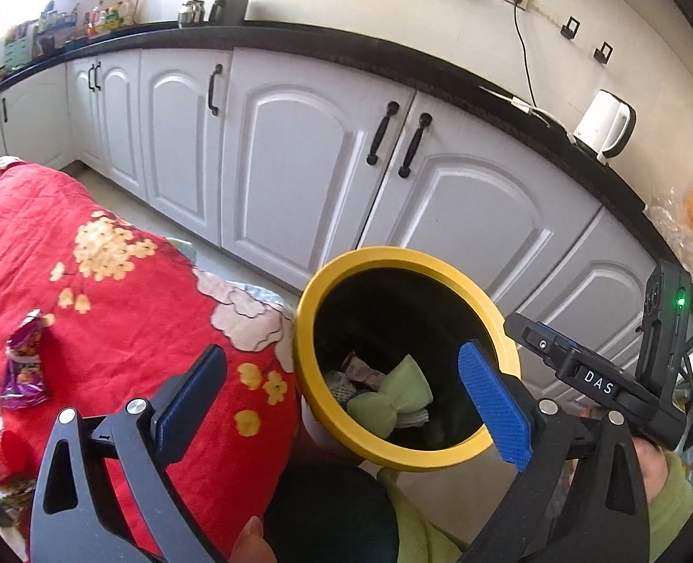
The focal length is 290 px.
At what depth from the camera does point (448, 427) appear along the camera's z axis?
0.342 m

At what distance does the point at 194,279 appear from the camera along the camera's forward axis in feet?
0.644

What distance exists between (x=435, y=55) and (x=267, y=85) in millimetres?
639

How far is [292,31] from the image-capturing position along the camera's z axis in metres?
0.350

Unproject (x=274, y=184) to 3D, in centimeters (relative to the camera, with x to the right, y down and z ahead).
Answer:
(-16.4, -22.2, 61.2)

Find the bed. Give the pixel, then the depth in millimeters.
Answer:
(122,318), 155 millimeters

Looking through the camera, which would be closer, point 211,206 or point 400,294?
point 400,294

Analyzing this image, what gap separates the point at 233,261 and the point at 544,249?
87.7 centimetres

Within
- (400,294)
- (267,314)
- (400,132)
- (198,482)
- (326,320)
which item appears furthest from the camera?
(400,132)

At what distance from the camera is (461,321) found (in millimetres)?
382

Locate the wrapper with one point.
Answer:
(25, 362)

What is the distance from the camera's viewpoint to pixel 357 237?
623 mm

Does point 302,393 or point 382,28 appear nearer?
point 302,393

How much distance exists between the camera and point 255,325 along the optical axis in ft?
0.640

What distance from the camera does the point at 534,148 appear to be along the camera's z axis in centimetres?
35.5

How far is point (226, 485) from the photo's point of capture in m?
0.123

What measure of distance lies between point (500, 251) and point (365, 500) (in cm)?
48.6

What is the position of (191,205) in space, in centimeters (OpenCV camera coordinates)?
(-48.7, -23.4, 77.9)

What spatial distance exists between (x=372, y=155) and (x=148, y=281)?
42.1 centimetres
